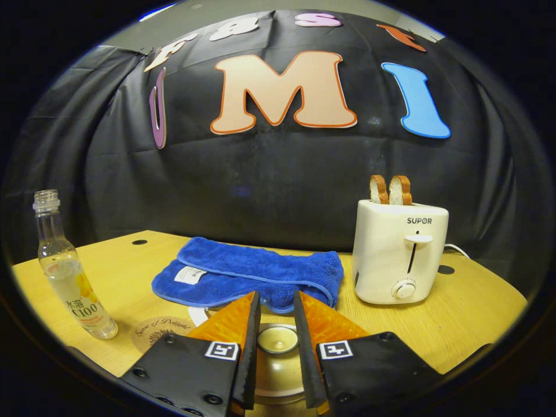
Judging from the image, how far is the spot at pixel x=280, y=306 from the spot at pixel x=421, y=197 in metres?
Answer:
0.432 meters.
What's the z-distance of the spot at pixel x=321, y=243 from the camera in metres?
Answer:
0.468 meters.
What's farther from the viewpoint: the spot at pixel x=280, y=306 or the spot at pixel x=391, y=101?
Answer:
The spot at pixel x=391, y=101.
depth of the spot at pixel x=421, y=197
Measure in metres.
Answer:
0.367 meters.
